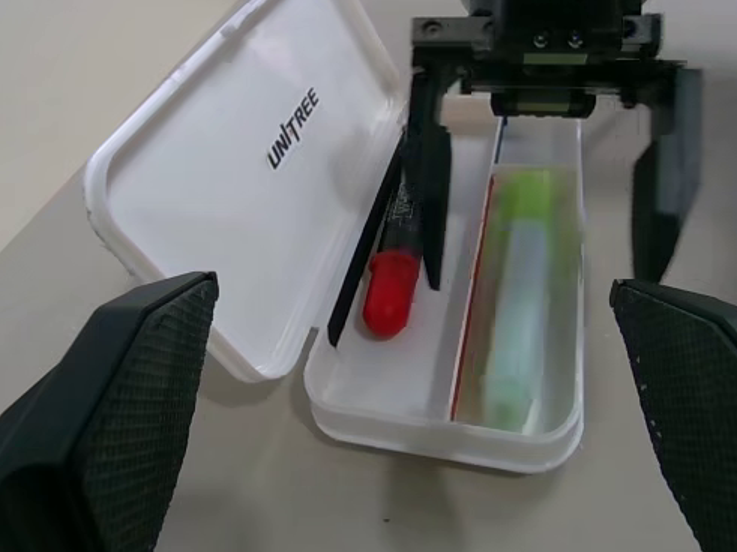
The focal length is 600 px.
| the light-green highlighter at x=521, y=297 camera depth | 209 millimetres |
| spatial distance the light-green highlighter at x=521, y=297 to the red marker at x=394, y=278 | 46 millimetres |
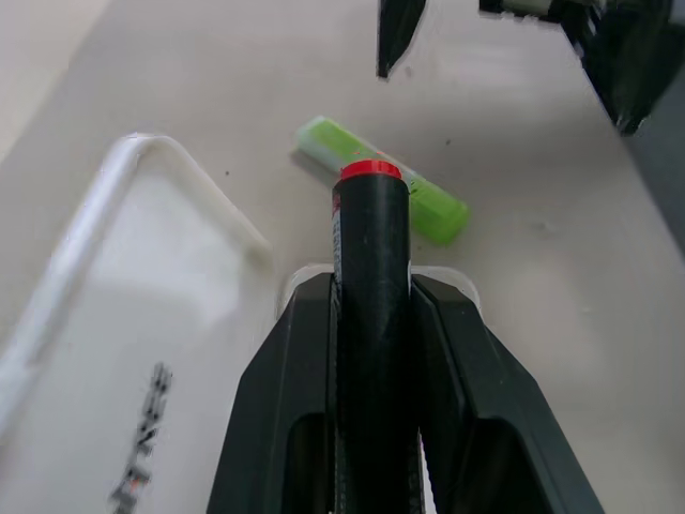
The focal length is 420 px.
| the spot at pixel x=365, y=377 camera depth | 79 millimetres |
| spatial distance the spot at pixel x=271, y=152 to the red marker at x=368, y=312 | 186 millimetres |
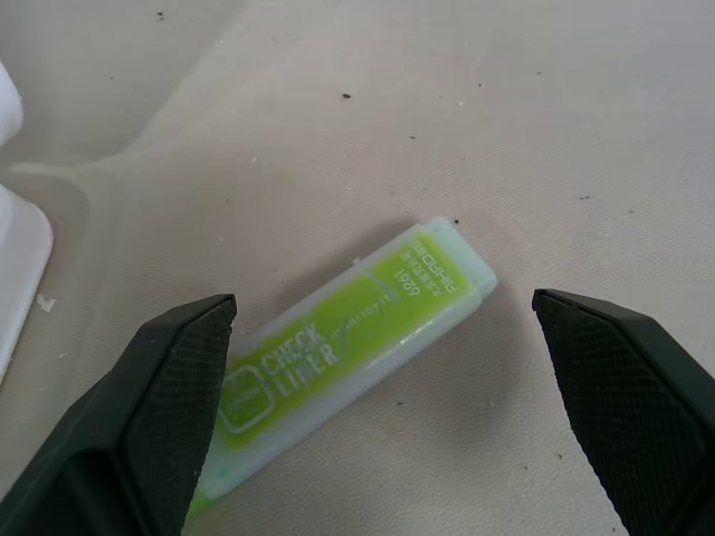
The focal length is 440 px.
| the green highlighter at x=345, y=347 camera depth | 95 millimetres |
| spatial distance the green highlighter at x=345, y=347 to the spot at pixel x=615, y=203 | 88 millimetres |
